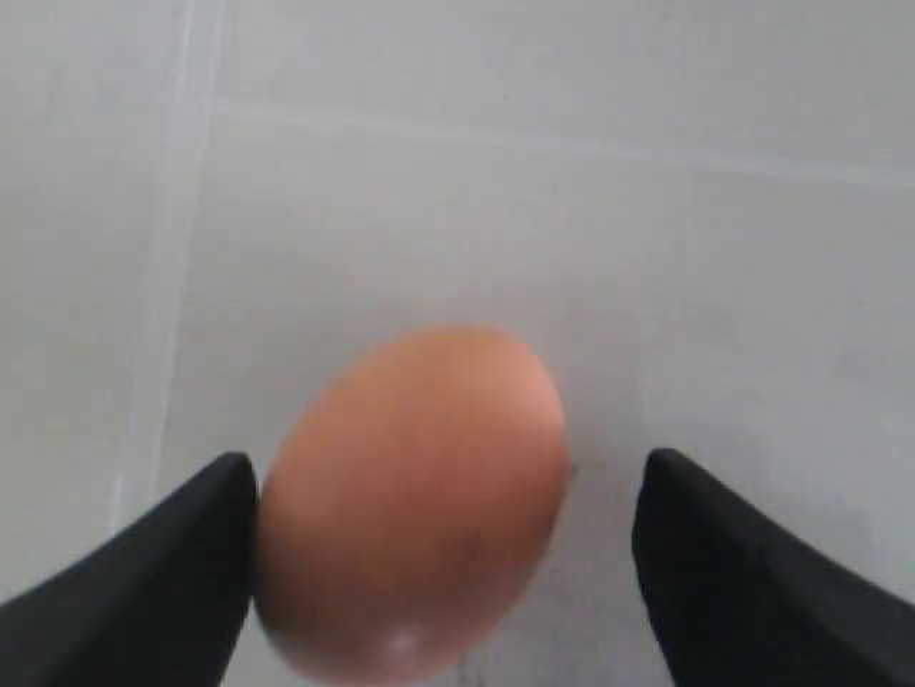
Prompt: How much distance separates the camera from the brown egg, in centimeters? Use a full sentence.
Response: Judging by eye, the brown egg is 10.0 centimetres from the camera.

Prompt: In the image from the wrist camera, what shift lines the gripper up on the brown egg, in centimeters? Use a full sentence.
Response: To point right at the brown egg, I need to shift 0.5 centimetres to the left and 1.4 centimetres up.

